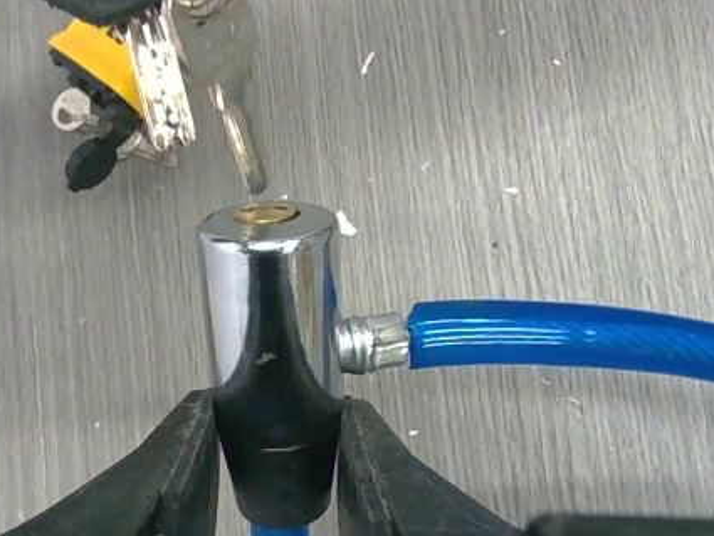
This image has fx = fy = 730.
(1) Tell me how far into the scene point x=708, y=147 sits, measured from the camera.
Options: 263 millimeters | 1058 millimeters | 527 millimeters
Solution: 263 millimeters
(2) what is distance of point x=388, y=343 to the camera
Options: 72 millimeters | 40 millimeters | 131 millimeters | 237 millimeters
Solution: 131 millimeters
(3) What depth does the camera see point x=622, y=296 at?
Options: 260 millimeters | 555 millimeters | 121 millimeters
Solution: 260 millimeters
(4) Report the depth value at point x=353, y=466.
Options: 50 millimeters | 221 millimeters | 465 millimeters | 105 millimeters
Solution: 105 millimeters
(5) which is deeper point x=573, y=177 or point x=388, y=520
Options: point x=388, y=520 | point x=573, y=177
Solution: point x=573, y=177
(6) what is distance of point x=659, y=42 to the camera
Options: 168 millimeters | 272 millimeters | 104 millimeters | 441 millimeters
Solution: 272 millimeters
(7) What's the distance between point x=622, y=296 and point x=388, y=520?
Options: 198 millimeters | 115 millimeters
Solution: 198 millimeters
